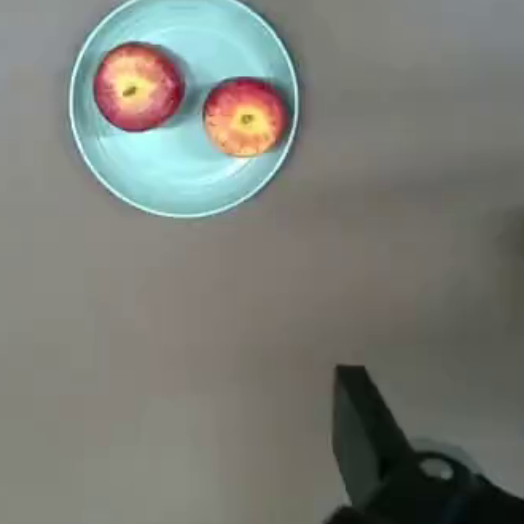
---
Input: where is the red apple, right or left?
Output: left
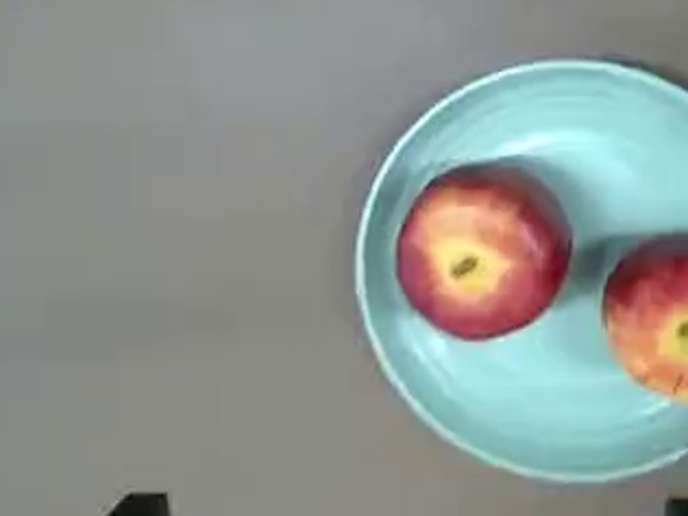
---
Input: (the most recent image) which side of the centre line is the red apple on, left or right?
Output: right
